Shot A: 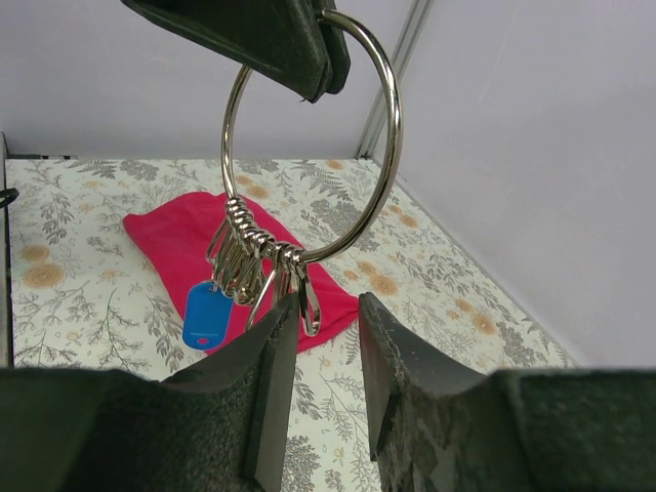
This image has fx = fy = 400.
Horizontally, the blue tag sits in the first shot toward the left.
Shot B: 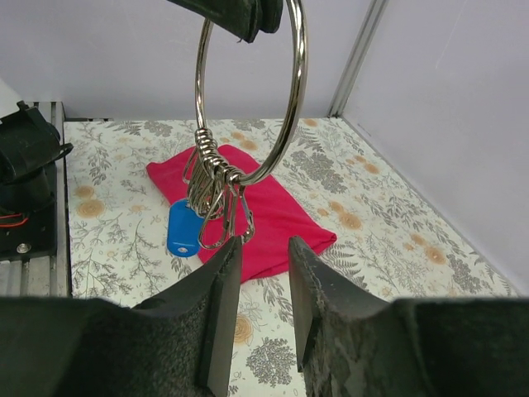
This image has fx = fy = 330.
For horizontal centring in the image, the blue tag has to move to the right.
